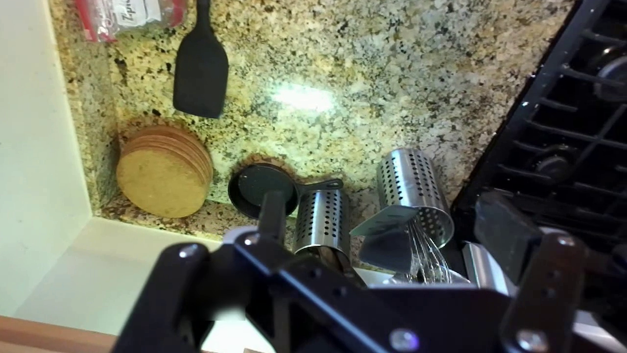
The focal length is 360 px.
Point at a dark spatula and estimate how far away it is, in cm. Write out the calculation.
Pixel: (201, 71)
Endpoints: (176, 56), (228, 60)
Span in pixels = √((228 - 176)² + (60 - 56)²) = 52 px
Physical span ≈ 9.1 cm
Depth = focal length × physical span / span in pixels = 360 × 9.1 / 52 = 63.0 cm
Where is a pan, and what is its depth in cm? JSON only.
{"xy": [262, 178], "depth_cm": 77.8}
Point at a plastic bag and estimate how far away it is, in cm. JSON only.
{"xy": [109, 16], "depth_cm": 53.1}
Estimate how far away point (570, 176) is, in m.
0.735
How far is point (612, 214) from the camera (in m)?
0.782
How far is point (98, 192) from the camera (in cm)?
72.4
